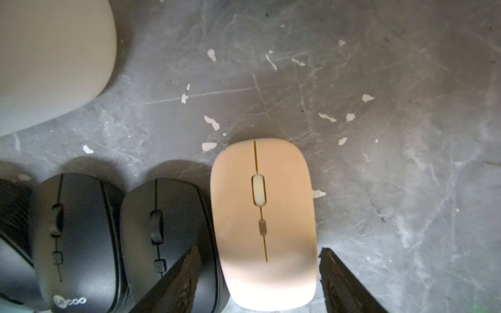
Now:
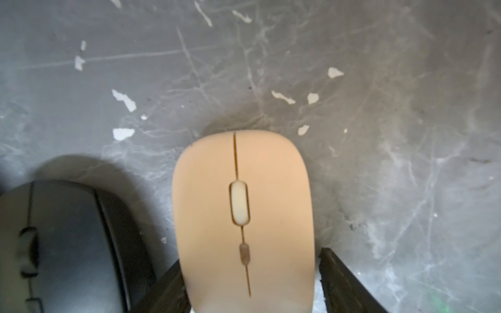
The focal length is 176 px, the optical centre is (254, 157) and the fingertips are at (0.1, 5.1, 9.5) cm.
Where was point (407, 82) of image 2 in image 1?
[427, 102]
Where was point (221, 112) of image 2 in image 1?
[280, 129]
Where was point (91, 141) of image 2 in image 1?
[186, 152]
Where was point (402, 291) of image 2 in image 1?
[431, 279]
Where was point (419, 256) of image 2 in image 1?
[445, 246]
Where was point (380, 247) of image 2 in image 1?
[408, 237]
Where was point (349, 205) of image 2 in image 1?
[380, 201]
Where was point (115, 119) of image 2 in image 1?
[204, 136]
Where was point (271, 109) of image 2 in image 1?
[318, 126]
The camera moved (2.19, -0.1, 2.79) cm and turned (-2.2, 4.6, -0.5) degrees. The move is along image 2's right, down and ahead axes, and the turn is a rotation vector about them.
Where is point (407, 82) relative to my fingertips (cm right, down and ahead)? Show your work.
Same point in image 1: (427, 102)
Lens distortion: small
Corrected for the turn = (427, 102) rotated by (2.2, -4.6, 0.5) degrees = (403, 100)
Shift in y = 100 - 82 = 18 px
Pixels from centre = 100 - 157 = -57 px
Depth = (focal length * move down - pixels from centre * move ahead) / shift = (176 * (-0.1) - (-57) * 2.79) / 18 = (-17.6 - (-159.03)) / 18 = 141.43 / 18 = 7.9 cm
Right of the camera ≈ 6.9 cm
Down from the camera ≈ -3.1 cm
Offset = (right, down, depth) - fingertips = (6.9, -3.1, 7.9) - (0.1, 5.1, 9.5) = (6.8, -8.2, -1.6) cm
Between the fingers? no
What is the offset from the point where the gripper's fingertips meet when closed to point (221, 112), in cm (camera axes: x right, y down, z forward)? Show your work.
Same point in image 1: (280, 129)
Lens distortion: small
Corrected for the turn = (280, 129) rotated by (2.2, -4.6, 0.5) degrees = (266, 122)
Shift in x = 266 - 221 = 45 px
Pixels from centre = 266 - 254 = 12 px
Depth = (focal length * move right - pixels from centre * move ahead) / shift = (176 * 2.19 - 12 * 2.79) / 45 = (385.44 - 33.48) / 45 = 351.96 / 45 = 7.8 cm
Right of the camera ≈ -1.5 cm
Down from the camera ≈ -1.8 cm
Offset = (right, down, depth) - fingertips = (-1.5, -1.8, 7.8) - (0.1, 5.1, 9.5) = (-1.6, -6.9, -1.7) cm
Between the fingers? no
